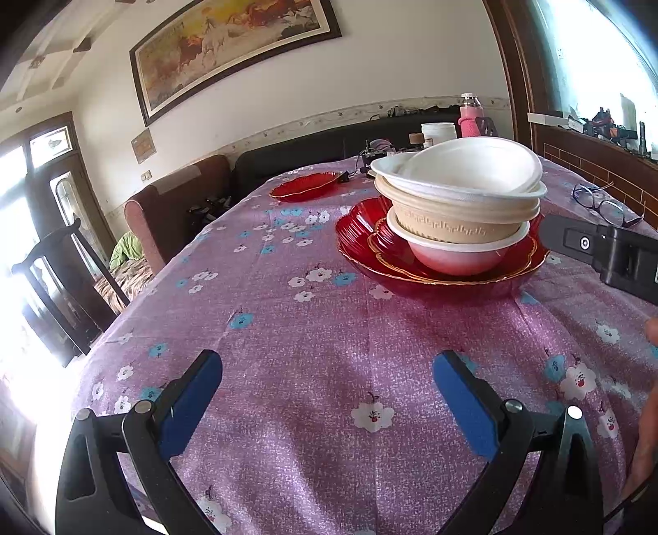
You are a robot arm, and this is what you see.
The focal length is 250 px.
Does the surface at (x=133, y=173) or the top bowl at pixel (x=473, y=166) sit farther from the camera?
The surface at (x=133, y=173)
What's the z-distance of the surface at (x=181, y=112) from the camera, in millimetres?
About 1590 millimetres
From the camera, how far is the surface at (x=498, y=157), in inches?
About 7.1 inches
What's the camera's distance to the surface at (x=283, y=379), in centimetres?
About 16.2 centimetres
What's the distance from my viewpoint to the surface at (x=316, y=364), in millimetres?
About 168 millimetres
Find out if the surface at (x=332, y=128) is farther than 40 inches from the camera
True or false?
True
